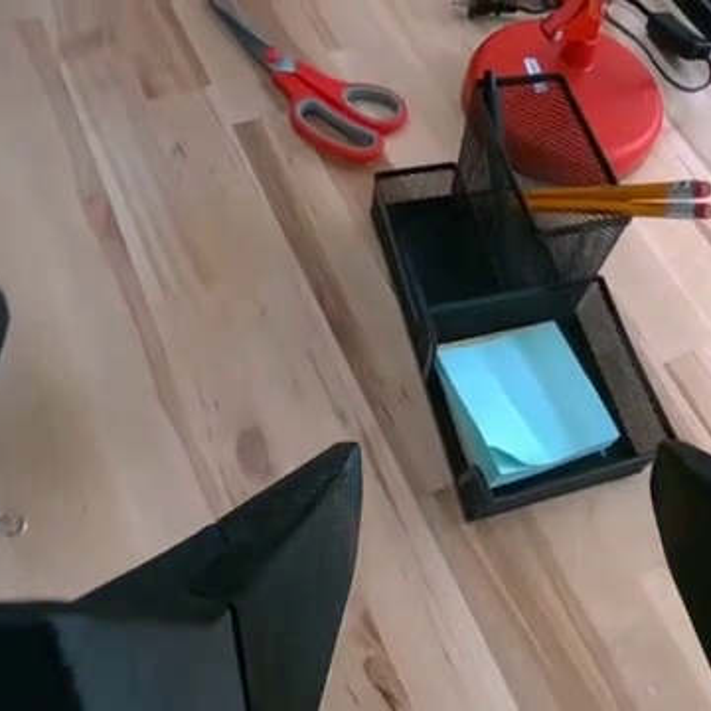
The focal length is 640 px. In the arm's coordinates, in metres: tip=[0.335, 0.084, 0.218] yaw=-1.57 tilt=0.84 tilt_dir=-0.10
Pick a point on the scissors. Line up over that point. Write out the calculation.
Scissors: at (338, 127)
Where the gripper would land: (422, 607)
Offset right in the picture ≈ -0.064 m
Offset up in the picture ≈ 0.305 m
Picture right, in the arm's axes = (cos(yaw), sin(yaw)) = (cos(-1.57), sin(-1.57)) = (0.001, -1.000)
Picture up, in the arm's axes = (-sin(yaw), cos(yaw)) = (1.000, 0.001)
Move = offset right × picture right + offset up × picture up = -0.064 × (0.001, -1.000) + 0.305 × (1.000, 0.001) = (0.305, 0.064) m
Goal = tip + move = (0.335, 0.084) + (0.305, 0.064) = (0.640, 0.148) m
Distance to move = √(0.305² + 0.064²) = 0.312 m
Lined up to begin with (within 0.02 m)? 0.312 ≥ 0.02, so no
